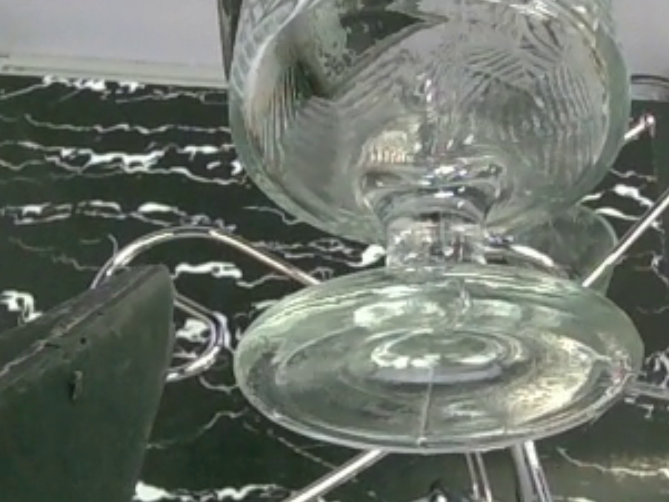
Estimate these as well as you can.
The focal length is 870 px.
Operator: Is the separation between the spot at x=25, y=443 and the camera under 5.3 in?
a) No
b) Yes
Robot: b) Yes
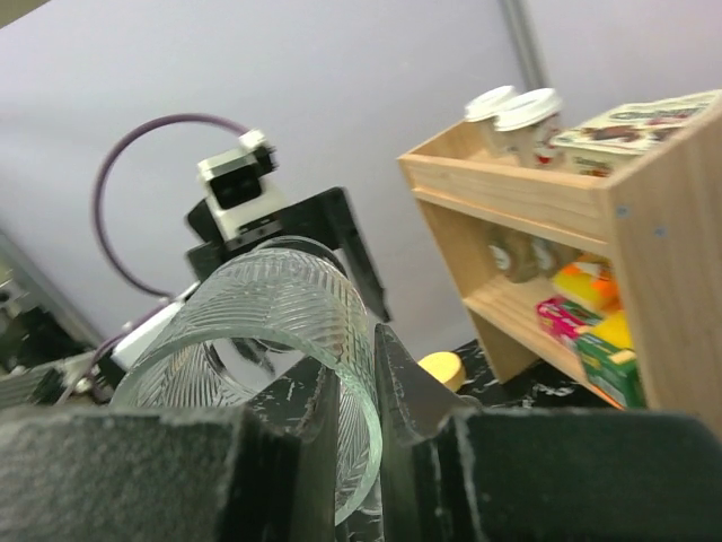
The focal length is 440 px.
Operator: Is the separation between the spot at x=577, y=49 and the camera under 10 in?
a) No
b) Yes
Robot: a) No
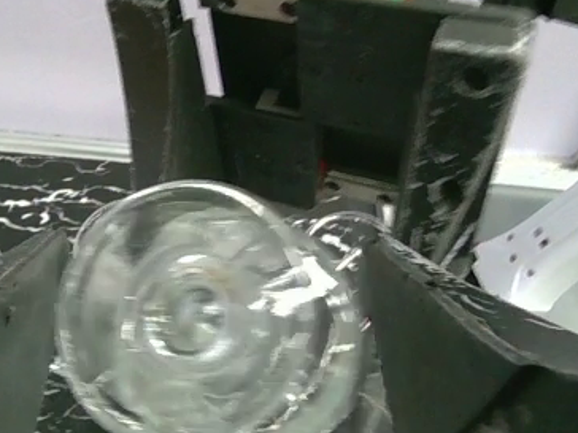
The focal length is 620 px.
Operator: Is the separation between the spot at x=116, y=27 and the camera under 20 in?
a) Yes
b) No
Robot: a) Yes
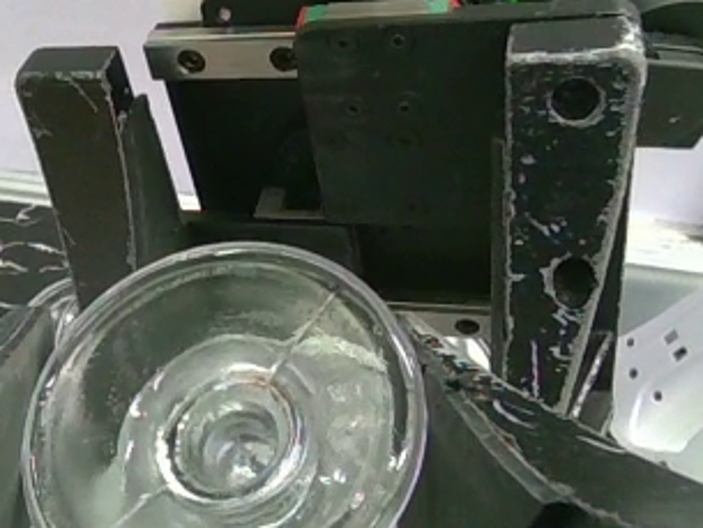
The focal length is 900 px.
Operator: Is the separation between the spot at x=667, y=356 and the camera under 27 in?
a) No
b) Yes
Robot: b) Yes
